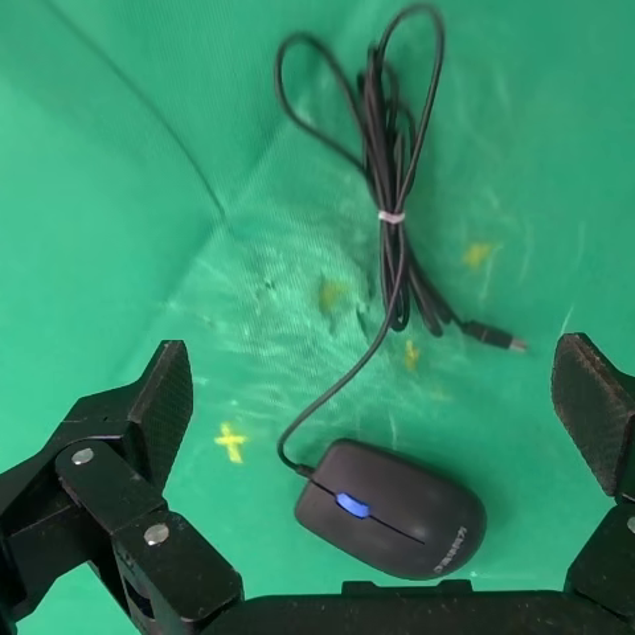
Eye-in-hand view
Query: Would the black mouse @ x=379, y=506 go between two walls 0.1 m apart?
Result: Yes
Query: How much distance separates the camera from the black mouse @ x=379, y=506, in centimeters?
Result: 27.9 cm
